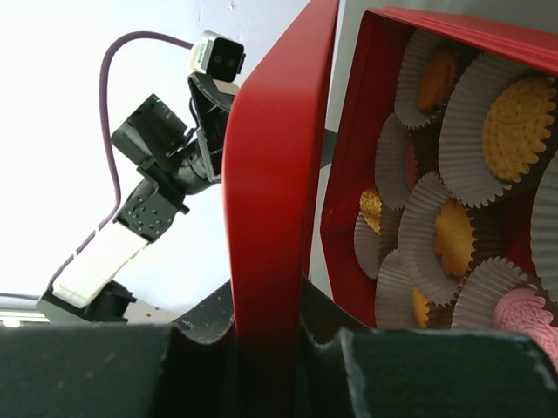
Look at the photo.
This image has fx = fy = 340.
Query: How far off is pixel <474, 124> from whoever took this picture?
(a) 181 millimeters
(b) 377 millimeters
Result: (a)
Query: I want to know how far the box at <349, 174> is from the camera.
(a) 465 millimeters
(b) 704 millimeters
(c) 202 millimeters
(d) 307 millimeters
Result: (d)
Query: I want to know how far pixel <117, 287> is from the camera.
(a) 343 millimeters
(b) 896 millimeters
(c) 554 millimeters
(d) 212 millimeters
Result: (c)
Query: Say the depth of pixel <249, 52>.
(a) 1374 millimeters
(b) 654 millimeters
(c) 311 millimeters
Result: (b)
